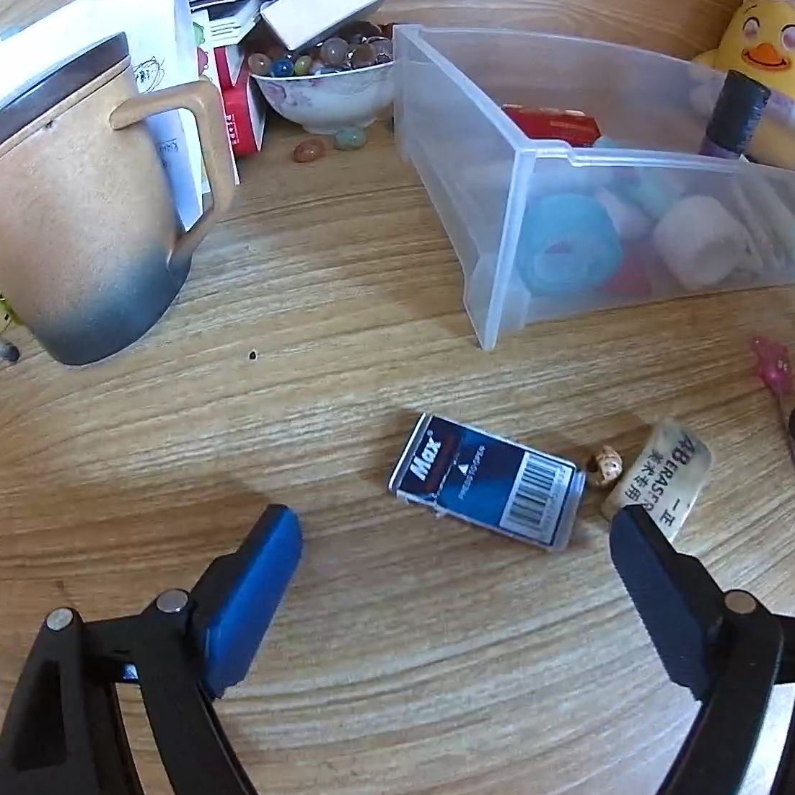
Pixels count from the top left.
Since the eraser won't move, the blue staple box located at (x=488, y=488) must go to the right in the image to meet it.
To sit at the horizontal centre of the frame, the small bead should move left.
